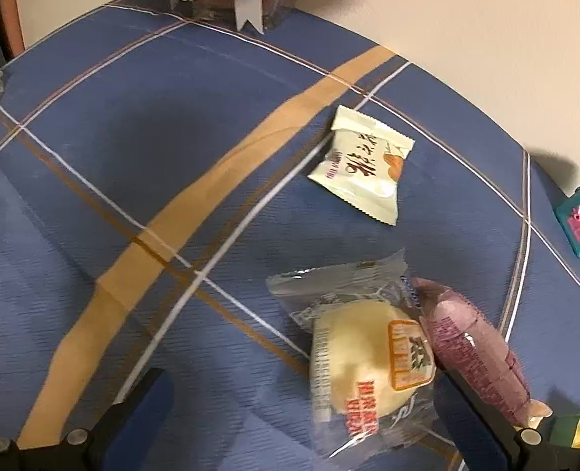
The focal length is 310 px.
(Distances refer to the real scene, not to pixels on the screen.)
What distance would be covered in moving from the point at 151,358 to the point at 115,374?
2.2cm

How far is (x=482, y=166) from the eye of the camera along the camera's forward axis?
259 millimetres

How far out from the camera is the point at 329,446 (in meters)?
0.098

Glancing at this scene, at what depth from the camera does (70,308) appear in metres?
0.133

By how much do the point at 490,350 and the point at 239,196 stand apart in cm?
16.4

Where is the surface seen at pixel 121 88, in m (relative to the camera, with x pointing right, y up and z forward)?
(-0.144, 0.133, 0.217)

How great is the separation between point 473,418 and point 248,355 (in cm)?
10.8

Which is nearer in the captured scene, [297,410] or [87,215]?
[297,410]

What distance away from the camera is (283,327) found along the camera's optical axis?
0.153 meters

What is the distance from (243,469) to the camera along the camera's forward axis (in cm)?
11.5

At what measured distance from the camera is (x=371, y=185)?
0.621ft

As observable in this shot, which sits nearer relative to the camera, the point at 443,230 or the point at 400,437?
the point at 400,437

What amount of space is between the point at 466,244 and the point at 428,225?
0.037 m

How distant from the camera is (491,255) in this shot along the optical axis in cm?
20.9

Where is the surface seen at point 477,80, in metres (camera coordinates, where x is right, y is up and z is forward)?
(0.230, 0.209, 0.304)

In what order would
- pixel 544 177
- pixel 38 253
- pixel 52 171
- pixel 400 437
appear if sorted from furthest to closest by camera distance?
pixel 544 177 > pixel 52 171 > pixel 38 253 > pixel 400 437

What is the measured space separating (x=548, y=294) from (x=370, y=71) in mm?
286

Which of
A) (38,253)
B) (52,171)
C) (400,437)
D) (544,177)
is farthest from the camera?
(544,177)

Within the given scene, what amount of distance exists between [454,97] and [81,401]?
45.3cm

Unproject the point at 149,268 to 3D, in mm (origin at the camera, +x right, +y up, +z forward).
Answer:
(-75, -15, 153)

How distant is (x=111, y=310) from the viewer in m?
0.138

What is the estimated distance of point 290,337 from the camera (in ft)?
0.497
